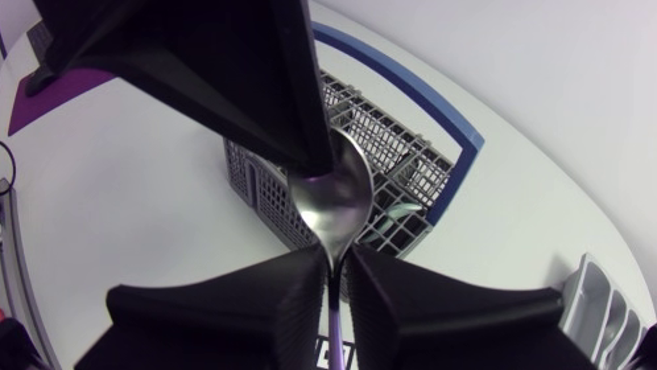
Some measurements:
1. Say the depth of the spot at pixel (x=180, y=167). In mm, please.
375 mm
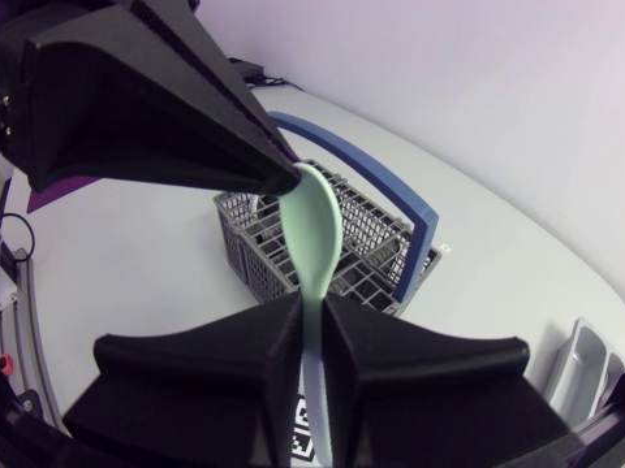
2. Say the depth of the spot at pixel (x=81, y=295). In mm, please.
335 mm
